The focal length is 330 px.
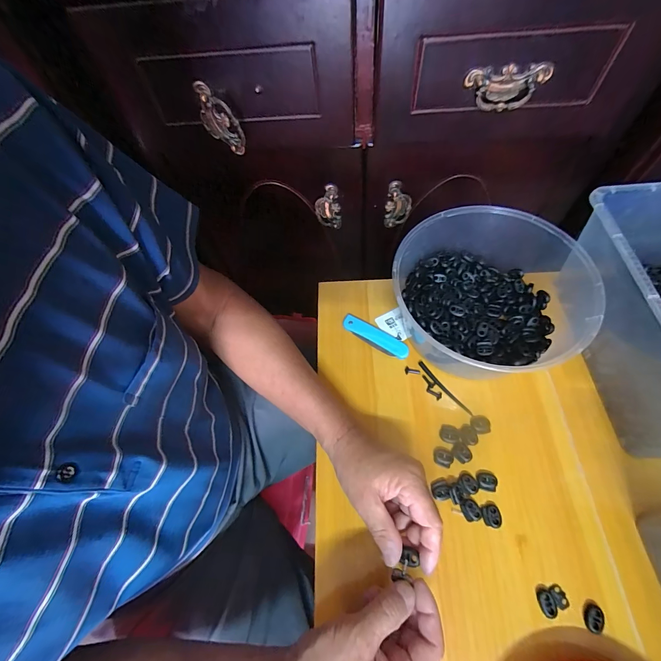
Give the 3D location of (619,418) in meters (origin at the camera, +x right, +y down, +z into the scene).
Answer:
(0.335, 0.102, 0.381)

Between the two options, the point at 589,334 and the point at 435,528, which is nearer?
the point at 435,528

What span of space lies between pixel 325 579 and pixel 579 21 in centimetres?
60.6

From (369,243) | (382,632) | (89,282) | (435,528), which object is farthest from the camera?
(369,243)

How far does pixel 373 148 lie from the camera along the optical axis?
0.45 meters

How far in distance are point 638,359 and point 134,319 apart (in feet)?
1.71

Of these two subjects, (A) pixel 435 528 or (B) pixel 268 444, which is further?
(B) pixel 268 444

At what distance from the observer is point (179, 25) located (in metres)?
0.33

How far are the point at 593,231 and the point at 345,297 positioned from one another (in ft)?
1.05

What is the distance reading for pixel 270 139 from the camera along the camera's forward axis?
441 millimetres

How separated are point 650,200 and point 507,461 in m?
0.35

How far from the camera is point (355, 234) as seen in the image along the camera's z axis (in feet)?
2.00

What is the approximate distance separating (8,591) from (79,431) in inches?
3.48

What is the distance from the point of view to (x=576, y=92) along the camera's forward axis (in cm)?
37.1

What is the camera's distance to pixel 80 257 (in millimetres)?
219

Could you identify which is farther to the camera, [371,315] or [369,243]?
[369,243]

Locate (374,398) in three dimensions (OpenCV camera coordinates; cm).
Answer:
(5.6, 8.7, 42.5)

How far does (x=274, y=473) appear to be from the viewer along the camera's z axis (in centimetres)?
52.6

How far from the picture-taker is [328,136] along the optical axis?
436mm

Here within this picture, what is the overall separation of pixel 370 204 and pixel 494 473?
0.42 m

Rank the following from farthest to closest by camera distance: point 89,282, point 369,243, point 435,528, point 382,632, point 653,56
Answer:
point 369,243 > point 653,56 > point 435,528 > point 382,632 > point 89,282

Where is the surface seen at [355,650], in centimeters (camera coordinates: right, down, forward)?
(1.9, 23.9, 24.6)

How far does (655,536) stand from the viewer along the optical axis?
0.33 meters
